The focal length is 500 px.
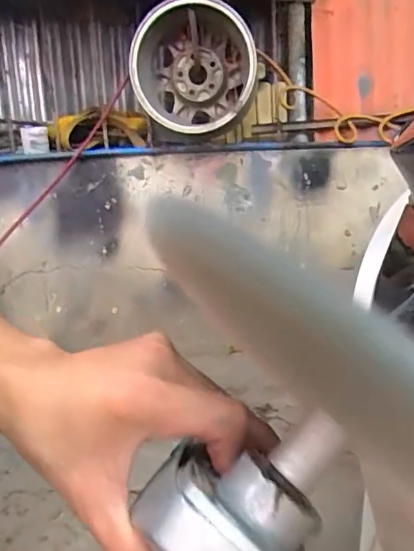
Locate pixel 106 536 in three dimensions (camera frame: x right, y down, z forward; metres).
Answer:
(-0.045, 0.117, 0.215)

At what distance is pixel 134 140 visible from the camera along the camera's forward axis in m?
1.55

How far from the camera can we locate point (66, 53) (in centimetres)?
160.9

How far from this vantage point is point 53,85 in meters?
1.63

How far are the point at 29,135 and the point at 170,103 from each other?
1.366 ft

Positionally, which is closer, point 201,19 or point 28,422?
point 28,422

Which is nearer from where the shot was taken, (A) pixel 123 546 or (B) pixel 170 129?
(A) pixel 123 546

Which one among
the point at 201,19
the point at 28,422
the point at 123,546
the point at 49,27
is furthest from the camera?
the point at 49,27

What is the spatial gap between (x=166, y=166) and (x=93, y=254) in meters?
0.35

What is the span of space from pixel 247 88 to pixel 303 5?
33.9 centimetres

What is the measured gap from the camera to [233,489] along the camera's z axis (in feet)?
0.64

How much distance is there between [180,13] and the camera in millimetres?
1380

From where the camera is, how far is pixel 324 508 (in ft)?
2.91

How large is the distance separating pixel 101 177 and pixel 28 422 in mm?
1362

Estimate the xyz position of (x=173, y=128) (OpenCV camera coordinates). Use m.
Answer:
(-0.092, -0.423, 1.484)

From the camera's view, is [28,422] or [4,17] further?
[4,17]

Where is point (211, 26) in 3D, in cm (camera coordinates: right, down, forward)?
(1.7, -68.1, 142.0)

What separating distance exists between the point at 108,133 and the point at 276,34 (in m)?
0.59

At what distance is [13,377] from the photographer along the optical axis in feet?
0.82

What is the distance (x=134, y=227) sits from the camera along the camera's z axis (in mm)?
1520

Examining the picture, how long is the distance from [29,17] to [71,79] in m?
0.20

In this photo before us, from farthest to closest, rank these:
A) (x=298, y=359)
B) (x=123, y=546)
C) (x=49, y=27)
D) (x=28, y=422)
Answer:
(x=49, y=27)
(x=28, y=422)
(x=123, y=546)
(x=298, y=359)

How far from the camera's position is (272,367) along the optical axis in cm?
16.8
